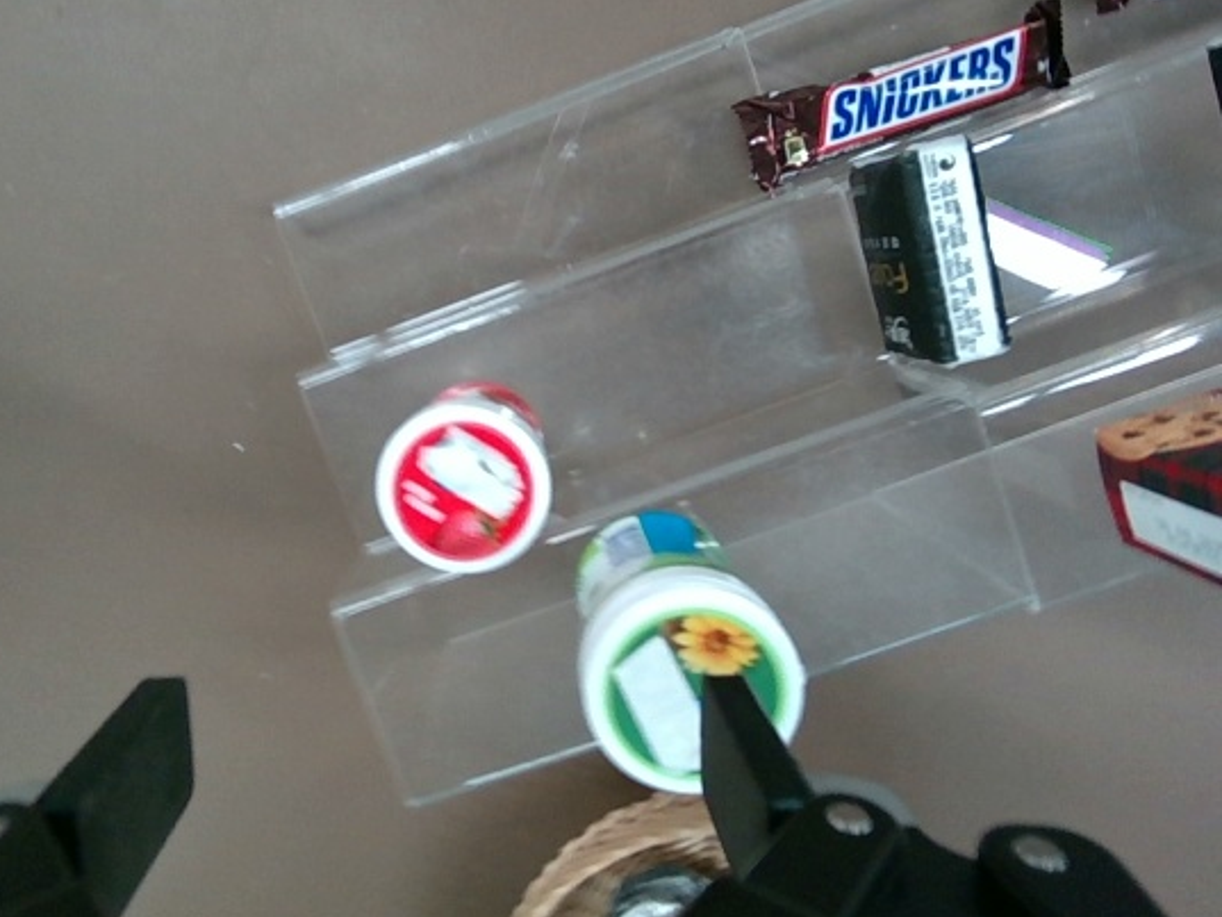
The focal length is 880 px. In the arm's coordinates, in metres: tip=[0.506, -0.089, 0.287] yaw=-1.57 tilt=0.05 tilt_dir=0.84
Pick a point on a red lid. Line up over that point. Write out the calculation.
Red lid: at (463, 478)
Going straight down, the gripper lands at: (491, 515)
Offset right in the picture ≈ -0.009 m
Offset up in the picture ≈ 0.012 m
Picture right, in the arm's axes = (cos(yaw), sin(yaw)) = (cos(-1.57), sin(-1.57)) = (0.001, -1.000)
Picture up, in the arm's axes = (-sin(yaw), cos(yaw)) = (1.000, 0.001)
Move = offset right · picture right + offset up · picture up = -0.009 · (0.001, -1.000) + 0.012 · (1.000, 0.001) = (0.012, 0.009) m
Target = tip + move = (0.506, -0.089) + (0.012, 0.009) = (0.518, -0.080) m
Length of the move = √(0.012² + 0.009²) = 0.015 m
Lined up before the move (within 0.02 m)? 0.015 < 0.02, so yes
